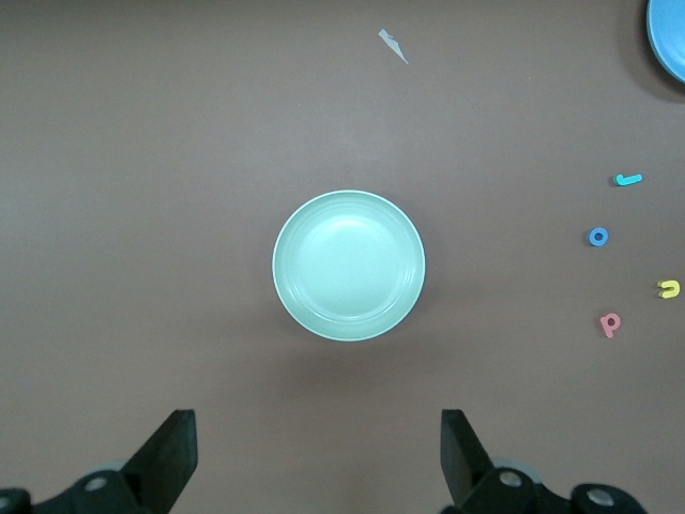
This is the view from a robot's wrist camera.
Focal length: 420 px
Input: Depth of the point at (153, 119) from the viewer? A rough figure will do.
Output: ~54 centimeters.
Input: Is it the case that the point at (40, 104) lies farther from the camera than the point at (135, 481)? Yes or no?
Output: Yes.
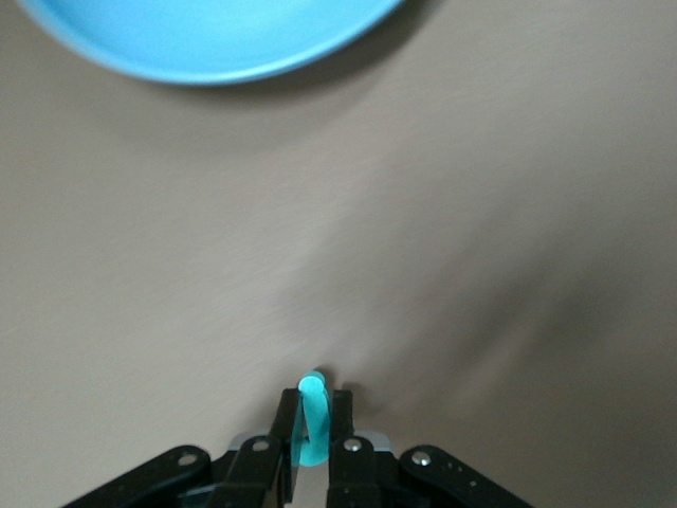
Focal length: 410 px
Input: Depth of the point at (61, 89) from the viewer? A rough figure will do.
Output: ~19 centimeters.
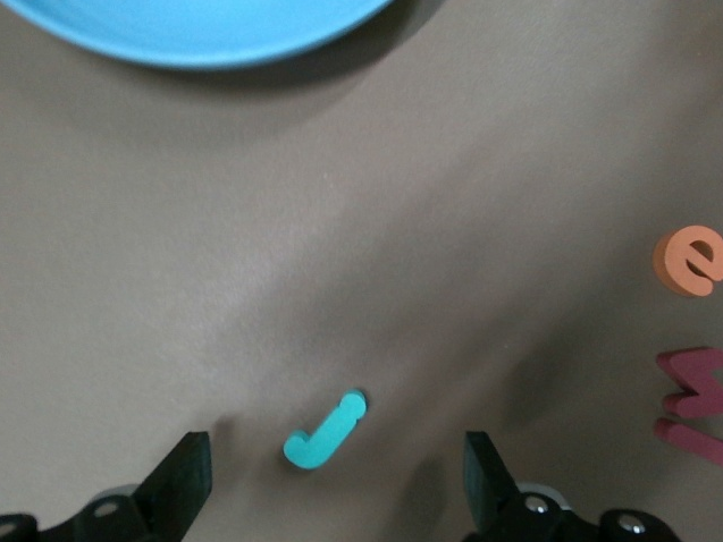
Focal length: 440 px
Input: Depth of the point at (140, 355) from the viewer? A rough figure will do.
Output: ~16 centimeters.
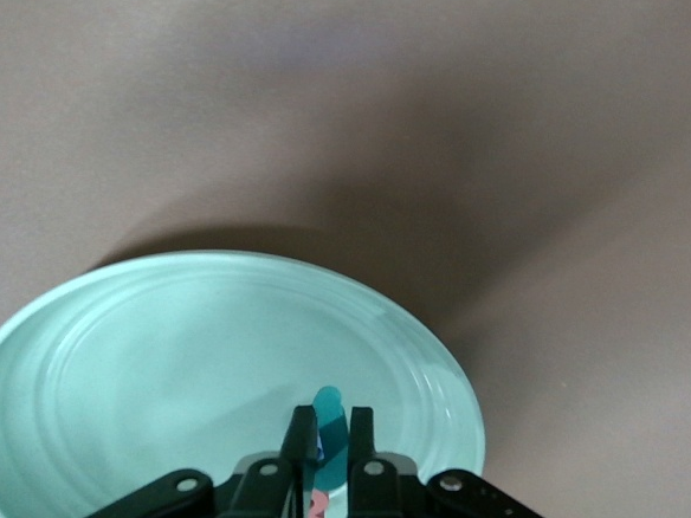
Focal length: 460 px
Input: Depth of the point at (613, 345) from the viewer? A rough figure will do.
Output: ~19 centimeters.
